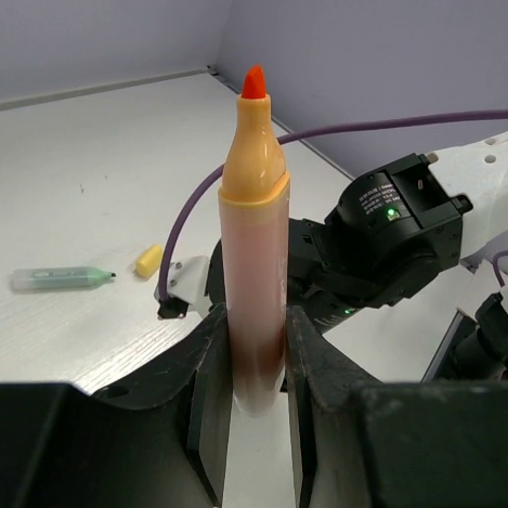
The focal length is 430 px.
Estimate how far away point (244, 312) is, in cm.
11.9
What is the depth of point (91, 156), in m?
0.621
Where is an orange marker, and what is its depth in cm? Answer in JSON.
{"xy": [254, 194], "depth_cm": 10.0}
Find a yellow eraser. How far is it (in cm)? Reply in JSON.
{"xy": [147, 262], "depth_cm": 51.0}
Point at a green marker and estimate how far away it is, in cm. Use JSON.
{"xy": [59, 276], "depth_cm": 45.9}
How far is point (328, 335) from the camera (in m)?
0.566
